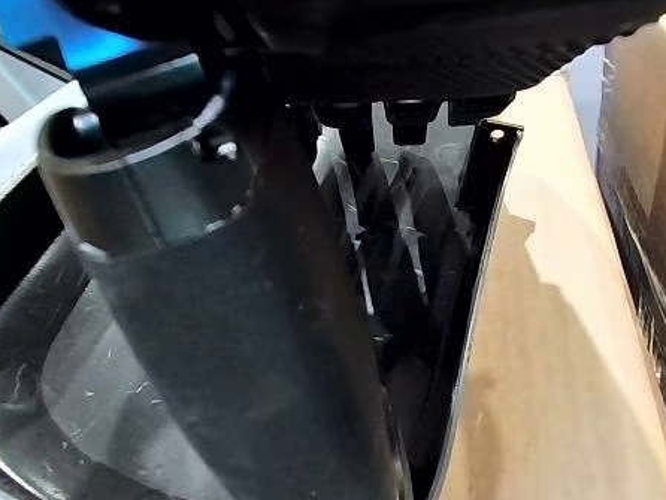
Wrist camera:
Which is closer: pixel 262,387, pixel 18,323?
pixel 262,387
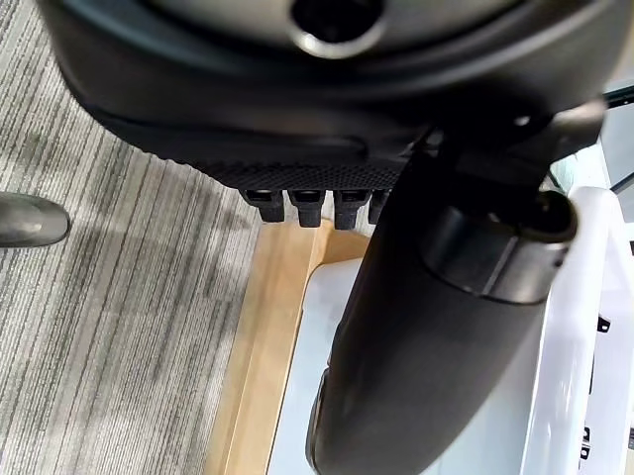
Which is closer: pixel 58,241, pixel 237,319?
pixel 58,241
